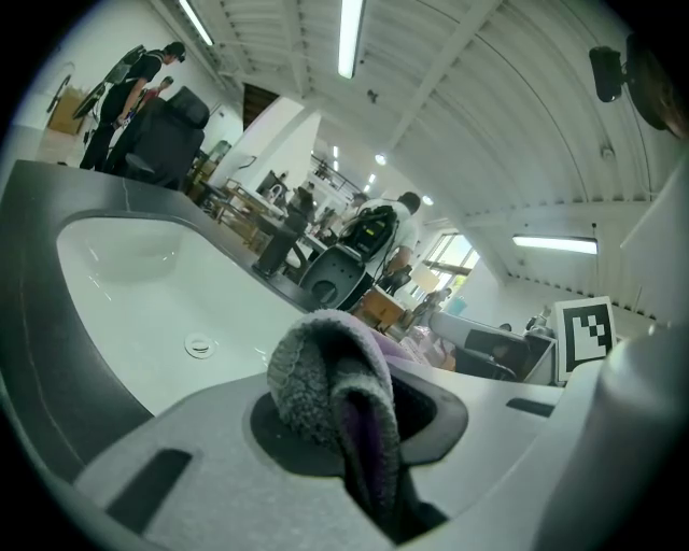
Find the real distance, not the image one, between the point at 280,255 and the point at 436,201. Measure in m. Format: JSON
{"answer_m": 3.08}
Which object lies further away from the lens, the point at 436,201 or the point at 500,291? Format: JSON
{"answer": "point at 500,291"}
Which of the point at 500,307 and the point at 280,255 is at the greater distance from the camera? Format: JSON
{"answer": "point at 500,307"}
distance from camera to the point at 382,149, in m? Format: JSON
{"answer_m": 2.29}
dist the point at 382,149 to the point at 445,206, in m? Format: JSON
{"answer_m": 1.49}
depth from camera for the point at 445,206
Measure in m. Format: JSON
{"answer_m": 2.60}
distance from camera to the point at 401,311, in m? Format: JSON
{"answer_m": 2.56}
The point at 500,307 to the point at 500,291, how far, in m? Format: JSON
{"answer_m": 0.43}
